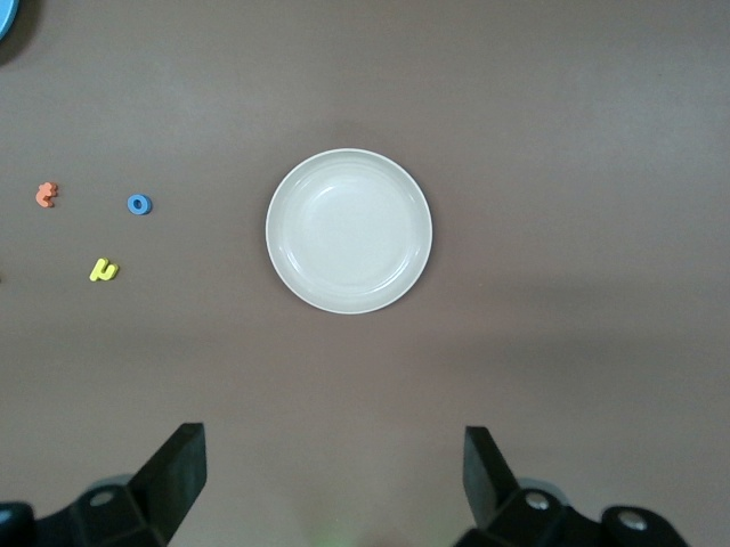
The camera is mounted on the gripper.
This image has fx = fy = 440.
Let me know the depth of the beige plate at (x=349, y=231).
54.7 cm
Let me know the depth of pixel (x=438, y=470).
62.0 cm
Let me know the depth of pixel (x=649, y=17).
49.5 cm
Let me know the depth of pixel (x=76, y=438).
62.3 cm
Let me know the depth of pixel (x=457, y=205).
54.3 cm
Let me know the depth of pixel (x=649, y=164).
52.7 cm
